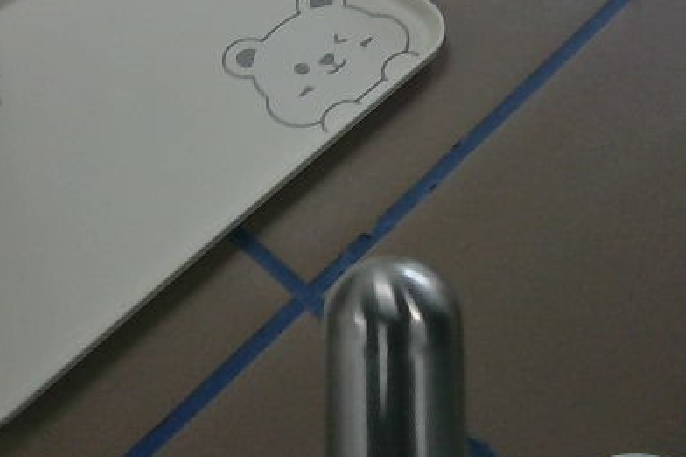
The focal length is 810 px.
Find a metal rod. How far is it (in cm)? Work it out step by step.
Pixel: (394, 323)
Edge pixels: (328, 392), (463, 390)
Size in pixels = sqrt((463 - 328)^2 + (392 - 390)^2) = 135 px
Real size ≈ 2.2 cm
Distance from the camera = focal length * real size / size in pixels = 810 * 2.2 / 135 = 13.2 cm
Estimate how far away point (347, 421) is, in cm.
12.8
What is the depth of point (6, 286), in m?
0.443
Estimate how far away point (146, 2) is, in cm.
56.6
